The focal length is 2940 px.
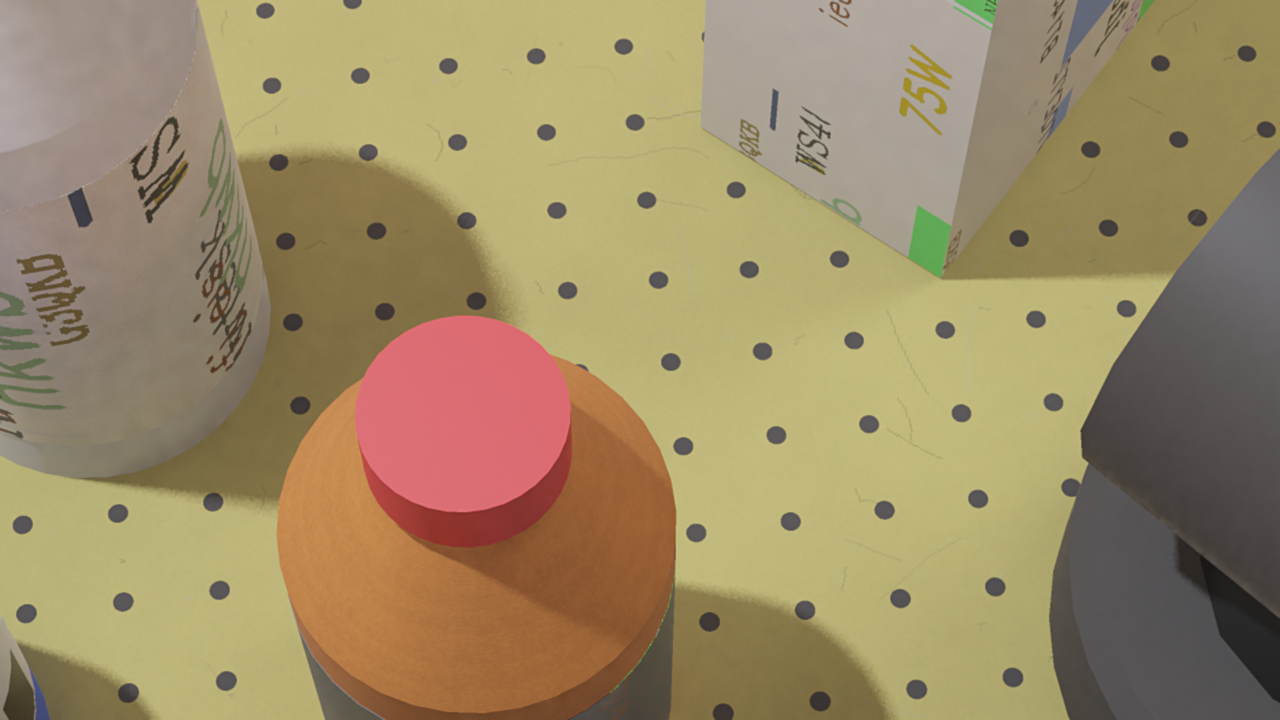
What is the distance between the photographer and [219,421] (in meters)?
0.55

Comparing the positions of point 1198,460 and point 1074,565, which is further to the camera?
point 1074,565

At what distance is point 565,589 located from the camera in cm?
42.6

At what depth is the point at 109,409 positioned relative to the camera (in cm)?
52.3

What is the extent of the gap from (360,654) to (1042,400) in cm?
17.3

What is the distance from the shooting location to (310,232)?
1.871ft

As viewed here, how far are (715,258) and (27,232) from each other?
0.15 metres

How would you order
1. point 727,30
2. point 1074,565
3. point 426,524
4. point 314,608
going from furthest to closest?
1. point 727,30
2. point 1074,565
3. point 314,608
4. point 426,524

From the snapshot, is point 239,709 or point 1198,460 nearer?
point 1198,460

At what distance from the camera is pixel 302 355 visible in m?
0.56

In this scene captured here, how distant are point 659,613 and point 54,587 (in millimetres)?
143

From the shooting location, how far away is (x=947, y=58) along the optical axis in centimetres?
50.0

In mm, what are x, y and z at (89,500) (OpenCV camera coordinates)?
(-102, 26, 546)

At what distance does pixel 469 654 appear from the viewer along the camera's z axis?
0.43 meters

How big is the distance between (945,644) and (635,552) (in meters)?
0.12

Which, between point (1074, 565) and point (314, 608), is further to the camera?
point (1074, 565)

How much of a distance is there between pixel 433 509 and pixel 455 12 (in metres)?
0.21

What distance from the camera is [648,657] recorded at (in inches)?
17.89

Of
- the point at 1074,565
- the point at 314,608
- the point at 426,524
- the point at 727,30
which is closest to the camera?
the point at 426,524

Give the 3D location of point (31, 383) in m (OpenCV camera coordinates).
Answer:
(-0.105, 0.004, 0.510)

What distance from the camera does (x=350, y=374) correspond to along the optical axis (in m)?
0.56

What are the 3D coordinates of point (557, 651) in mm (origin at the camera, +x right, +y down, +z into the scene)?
(-12, 43, 430)

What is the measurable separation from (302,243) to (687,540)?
96 mm
